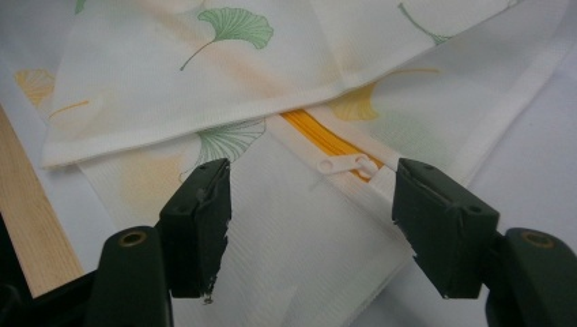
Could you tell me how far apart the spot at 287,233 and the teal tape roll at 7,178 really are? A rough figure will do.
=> not found
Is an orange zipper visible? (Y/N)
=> Y
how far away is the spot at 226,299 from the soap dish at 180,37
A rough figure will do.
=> soap dish not found
